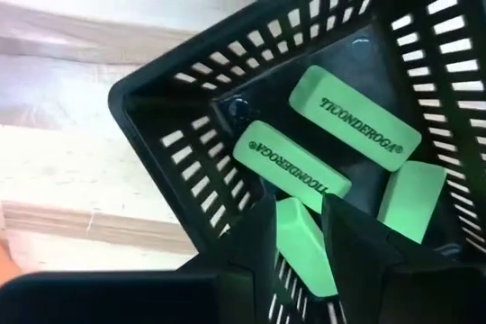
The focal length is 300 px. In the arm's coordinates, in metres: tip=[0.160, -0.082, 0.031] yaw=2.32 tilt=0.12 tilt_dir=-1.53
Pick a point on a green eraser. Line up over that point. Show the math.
Green eraser: pixel (300, 245)
Where the gripper would land: (305, 182)
Offset right in the picture ~ -0.002 m
Offset up in the picture ~ -0.031 m
Picture right, in the arm's axes = (cos(yaw), sin(yaw)) = (cos(2.32), sin(2.32)) = (-0.681, 0.732)
Picture up, in the arm's axes = (-sin(yaw), cos(yaw)) = (-0.732, -0.681)
Move = offset right * picture right + offset up * picture up = -0.002 * (-0.681, 0.732) + (-0.031) * (-0.732, -0.681) = (0.024, 0.020) m
Goal = tip + move = (0.160, -0.082) + (0.024, 0.020) = (0.184, -0.062) m
Distance to move = sqrt(0.024**2 + 0.020**2) = 0.031 m
Lined up before the move (within 0.02 m)? 0.031 >= 0.02, so no
